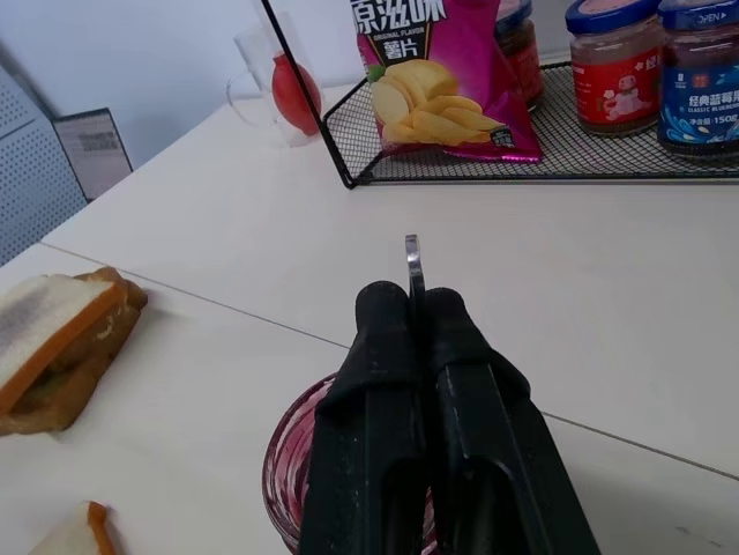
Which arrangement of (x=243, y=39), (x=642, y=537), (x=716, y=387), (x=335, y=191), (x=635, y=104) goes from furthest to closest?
1. (x=243, y=39)
2. (x=335, y=191)
3. (x=635, y=104)
4. (x=716, y=387)
5. (x=642, y=537)

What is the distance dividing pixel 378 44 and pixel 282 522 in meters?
0.291

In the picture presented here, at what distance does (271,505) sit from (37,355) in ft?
0.830

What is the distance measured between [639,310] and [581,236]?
0.061m

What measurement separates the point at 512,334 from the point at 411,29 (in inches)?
7.81

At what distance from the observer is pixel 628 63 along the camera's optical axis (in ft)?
0.887

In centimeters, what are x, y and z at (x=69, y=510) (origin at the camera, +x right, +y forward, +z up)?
(-15.9, 24.1, -12.6)

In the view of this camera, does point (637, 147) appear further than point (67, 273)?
No

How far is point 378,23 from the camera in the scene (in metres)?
0.294

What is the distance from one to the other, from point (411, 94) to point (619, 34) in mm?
128

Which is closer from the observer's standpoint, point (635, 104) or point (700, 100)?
point (700, 100)

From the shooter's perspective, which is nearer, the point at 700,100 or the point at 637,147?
the point at 700,100

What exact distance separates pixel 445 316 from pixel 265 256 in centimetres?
29.6

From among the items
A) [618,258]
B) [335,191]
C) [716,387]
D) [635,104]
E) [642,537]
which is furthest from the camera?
[335,191]

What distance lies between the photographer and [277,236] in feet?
1.251

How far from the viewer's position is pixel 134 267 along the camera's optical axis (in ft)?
1.455

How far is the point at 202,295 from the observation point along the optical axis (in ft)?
1.167

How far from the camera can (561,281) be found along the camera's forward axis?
0.774 ft

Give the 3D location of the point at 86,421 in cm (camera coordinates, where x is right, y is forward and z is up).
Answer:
(-18.3, 29.3, -9.4)

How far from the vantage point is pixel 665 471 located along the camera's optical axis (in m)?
0.157

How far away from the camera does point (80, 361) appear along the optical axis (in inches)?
12.31

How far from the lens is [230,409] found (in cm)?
25.4

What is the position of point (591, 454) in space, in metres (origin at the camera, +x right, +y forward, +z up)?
(0.086, 0.169, -0.067)
